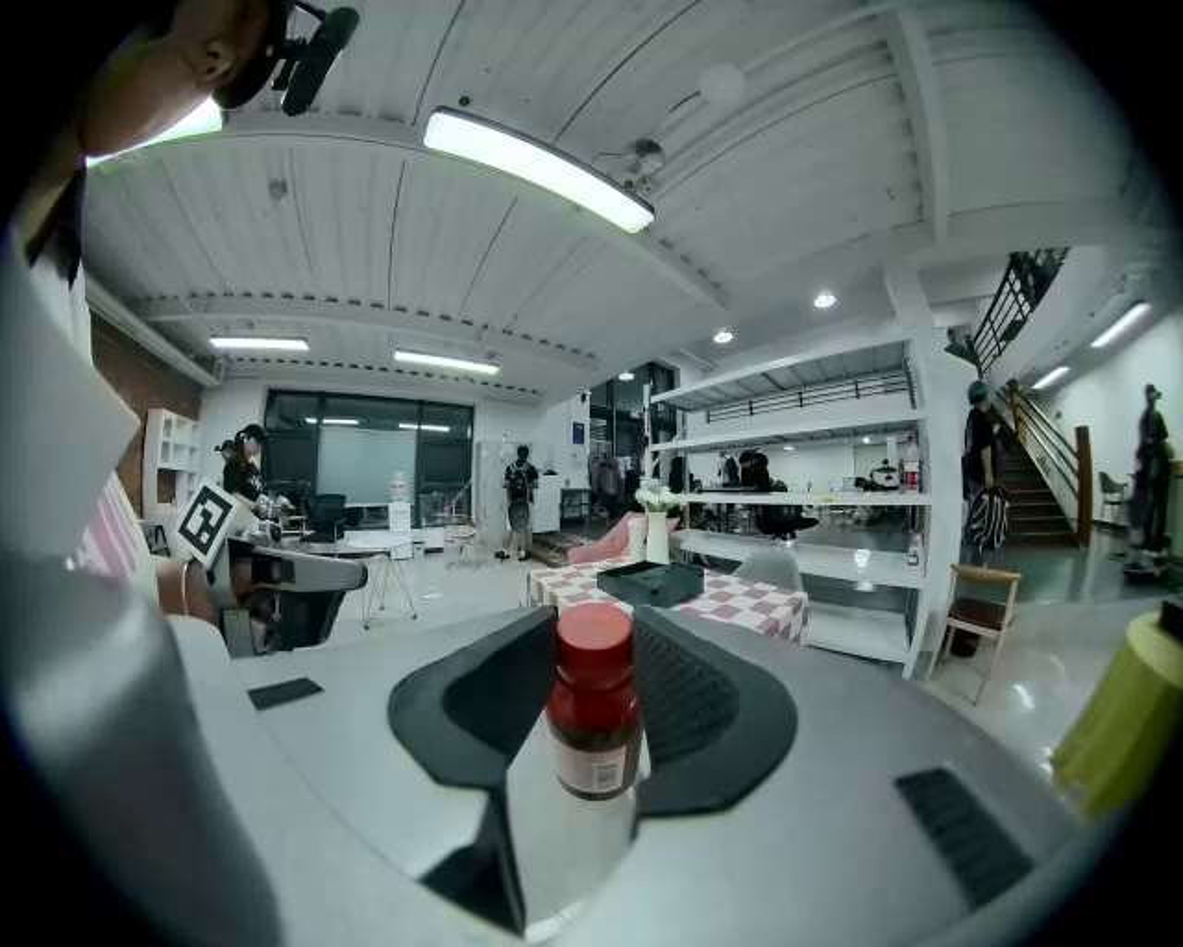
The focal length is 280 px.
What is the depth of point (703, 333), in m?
2.629
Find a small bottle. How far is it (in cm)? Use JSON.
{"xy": [594, 711], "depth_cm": 9.3}
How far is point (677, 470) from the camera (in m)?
3.193
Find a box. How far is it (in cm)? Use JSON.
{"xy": [638, 583], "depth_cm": 75.1}
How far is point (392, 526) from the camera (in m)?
3.582
